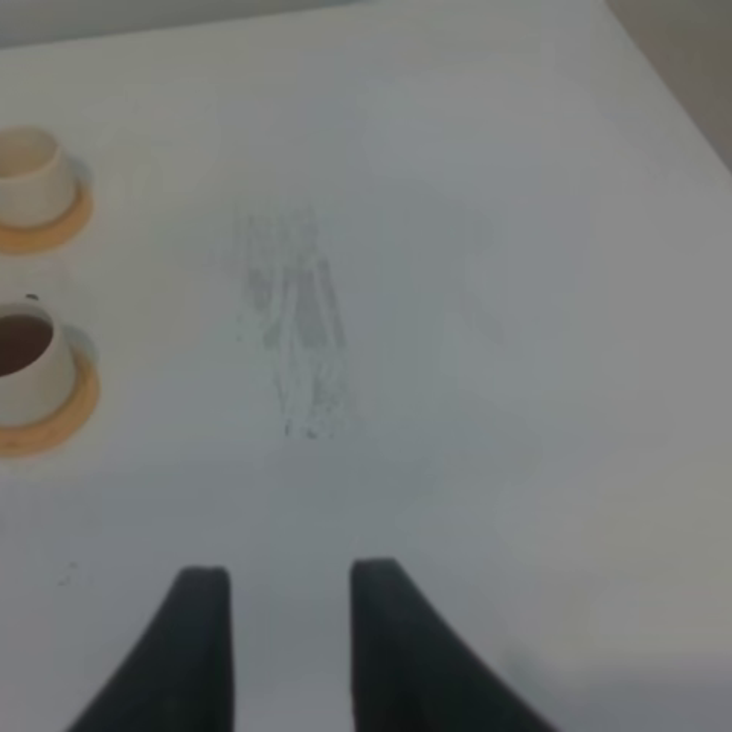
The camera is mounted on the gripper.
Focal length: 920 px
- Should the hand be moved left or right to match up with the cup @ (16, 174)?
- For the cup @ (16, 174), it's left.
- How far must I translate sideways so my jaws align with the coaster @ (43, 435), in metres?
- Maybe 0.096 m left.
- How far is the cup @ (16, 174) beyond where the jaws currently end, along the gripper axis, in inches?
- Estimated 16.7 in.
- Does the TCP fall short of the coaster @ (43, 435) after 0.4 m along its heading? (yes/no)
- No.
